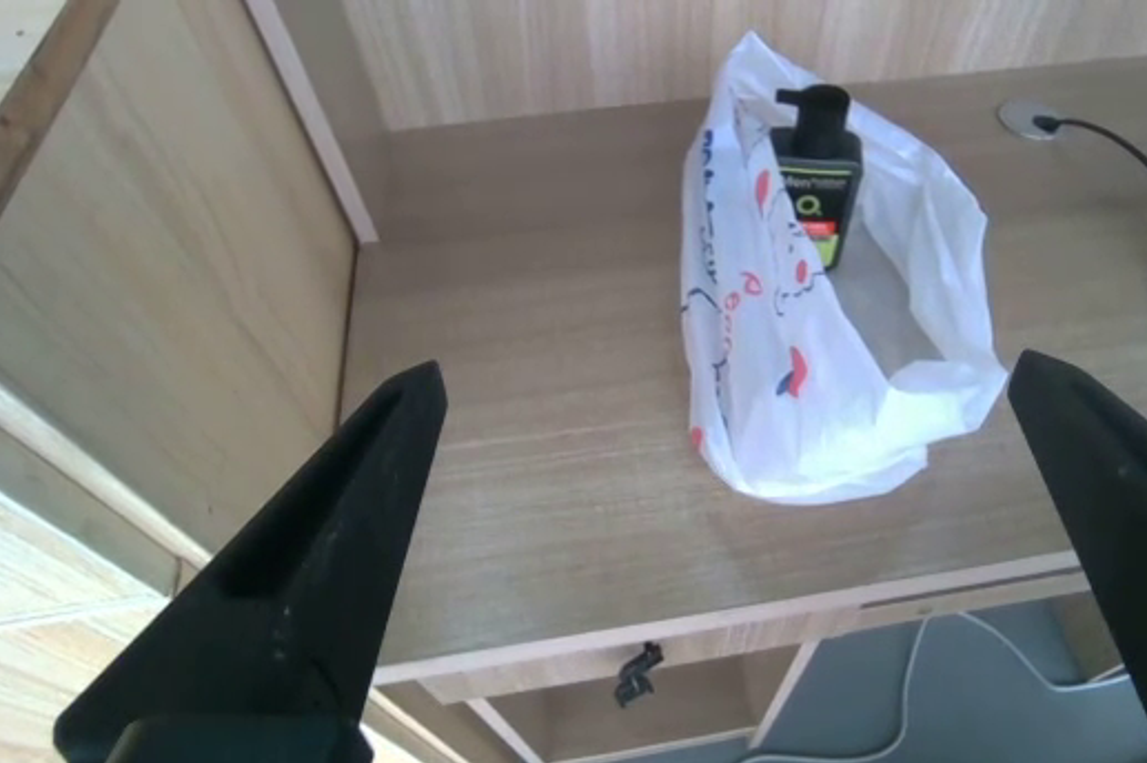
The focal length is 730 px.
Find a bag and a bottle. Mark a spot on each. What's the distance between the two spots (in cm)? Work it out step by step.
Bag: at (826, 402), depth ≈ 32.8 cm
Bottle: at (817, 147), depth ≈ 44.5 cm
Offset across the image ≈ 15.9 cm
Depth offset = 44.5 − 32.8 = 11.7 cm
Distance = √(offset across the image² + depth offset²) = √(15.9² + 11.7²) = 19.7 cm
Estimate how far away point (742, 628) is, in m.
0.44
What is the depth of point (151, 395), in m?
0.28
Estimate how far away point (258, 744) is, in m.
0.06
